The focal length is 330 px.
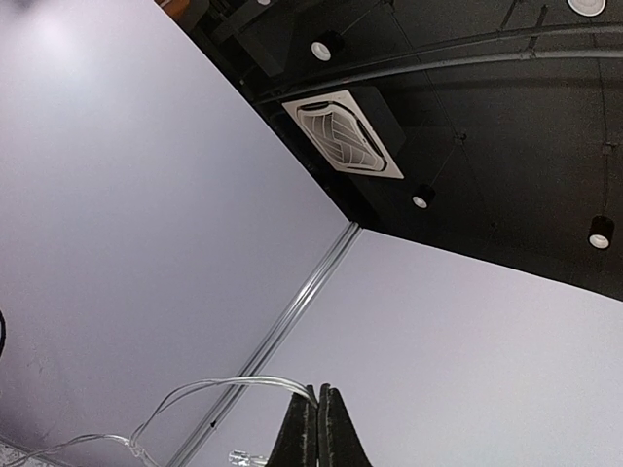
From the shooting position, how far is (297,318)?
2.696 ft

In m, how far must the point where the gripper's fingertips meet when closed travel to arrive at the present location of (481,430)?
0.495

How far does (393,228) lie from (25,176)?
4.285 meters

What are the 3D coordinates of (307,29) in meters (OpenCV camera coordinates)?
(-0.056, -1.958, 2.815)

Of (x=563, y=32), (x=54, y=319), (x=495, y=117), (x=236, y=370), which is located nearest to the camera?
(x=54, y=319)

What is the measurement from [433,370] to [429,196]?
90.76 inches

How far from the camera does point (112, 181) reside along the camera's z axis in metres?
0.547

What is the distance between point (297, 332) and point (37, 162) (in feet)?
2.257

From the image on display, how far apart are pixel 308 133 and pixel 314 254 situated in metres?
2.374

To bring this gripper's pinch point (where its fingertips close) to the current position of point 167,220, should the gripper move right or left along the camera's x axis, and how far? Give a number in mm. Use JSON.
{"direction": "left", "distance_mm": 293}

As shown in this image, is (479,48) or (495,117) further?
(495,117)

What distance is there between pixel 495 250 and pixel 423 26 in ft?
9.094

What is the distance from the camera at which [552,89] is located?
72.00 inches

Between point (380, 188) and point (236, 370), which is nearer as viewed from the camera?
point (236, 370)

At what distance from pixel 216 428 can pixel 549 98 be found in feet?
9.100

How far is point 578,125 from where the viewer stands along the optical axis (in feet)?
6.141

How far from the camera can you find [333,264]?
85.8 centimetres

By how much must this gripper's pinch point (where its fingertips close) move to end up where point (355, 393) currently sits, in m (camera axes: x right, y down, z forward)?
(0.083, 0.266, 0.503)

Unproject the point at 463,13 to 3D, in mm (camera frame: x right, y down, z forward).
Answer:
(1041, -1506, 1781)

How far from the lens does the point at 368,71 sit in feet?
6.941

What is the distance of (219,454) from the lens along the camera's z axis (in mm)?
671

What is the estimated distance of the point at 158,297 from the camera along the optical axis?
63.7cm

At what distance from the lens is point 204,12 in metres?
2.409

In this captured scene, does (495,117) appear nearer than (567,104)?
No

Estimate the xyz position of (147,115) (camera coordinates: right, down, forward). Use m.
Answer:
(-0.321, -0.225, 0.562)

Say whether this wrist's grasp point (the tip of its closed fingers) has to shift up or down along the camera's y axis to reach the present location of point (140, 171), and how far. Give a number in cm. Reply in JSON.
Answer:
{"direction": "up", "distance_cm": 16.8}

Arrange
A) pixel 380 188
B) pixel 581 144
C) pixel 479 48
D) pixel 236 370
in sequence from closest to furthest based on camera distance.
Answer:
pixel 236 370, pixel 479 48, pixel 581 144, pixel 380 188
